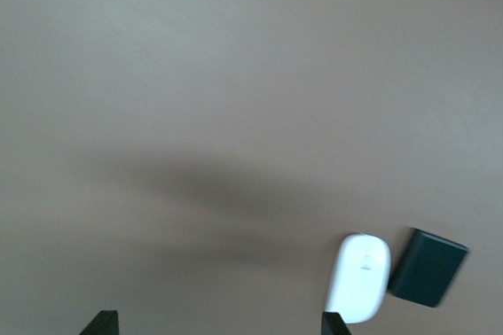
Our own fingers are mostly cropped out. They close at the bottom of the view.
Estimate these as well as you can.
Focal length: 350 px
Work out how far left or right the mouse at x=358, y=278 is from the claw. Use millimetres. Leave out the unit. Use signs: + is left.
-138
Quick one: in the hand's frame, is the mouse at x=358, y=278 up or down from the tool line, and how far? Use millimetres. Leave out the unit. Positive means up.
-54
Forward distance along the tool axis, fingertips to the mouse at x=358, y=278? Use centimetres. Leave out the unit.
20.9
